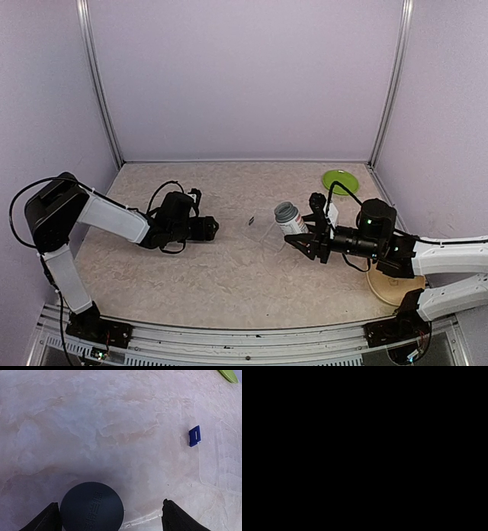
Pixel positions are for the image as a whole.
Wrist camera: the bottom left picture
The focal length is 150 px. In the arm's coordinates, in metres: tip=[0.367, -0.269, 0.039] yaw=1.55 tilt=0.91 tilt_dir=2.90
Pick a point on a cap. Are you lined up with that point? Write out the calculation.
Cap: pixel (91, 507)
Spot straight below the gripper: (107, 509)
Gap right in the image ≈ -0.012 m
Gap up in the image ≈ 0.002 m
Image right, in the arm's axes = (cos(yaw), sin(yaw)) = (cos(1.55), sin(1.55)) = (0.021, 1.000)
Image up, in the arm's axes = (-sin(yaw), cos(yaw)) = (-1.000, 0.021)
Move = gap right × image right + gap up × image up = -0.012 × (0.021, 1.000) + 0.002 × (-1.000, 0.021) = (-0.002, -0.012) m
Target = tip + move = (0.367, -0.269) + (-0.002, -0.012) = (0.365, -0.281) m
Length of the move = √((-0.002)² + (-0.012)²) = 0.012 m
Lined up (within 0.02 m)? 0.012 < 0.02, so yes
